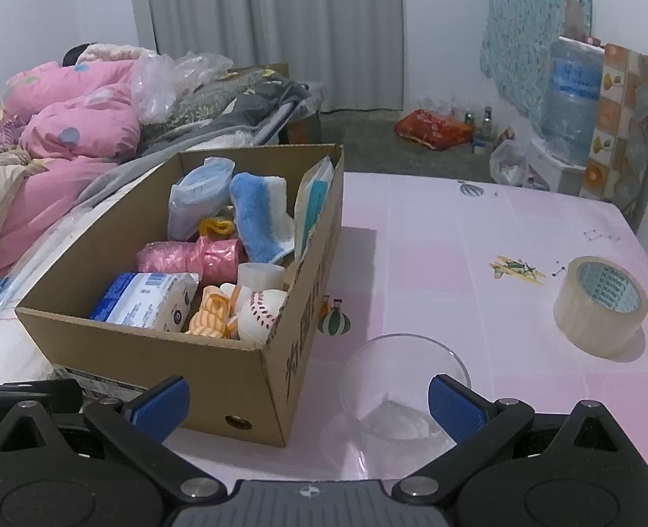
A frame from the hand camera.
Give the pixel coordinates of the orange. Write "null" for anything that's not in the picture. null
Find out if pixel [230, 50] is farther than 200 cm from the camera Yep
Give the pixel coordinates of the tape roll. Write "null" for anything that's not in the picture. [600, 308]
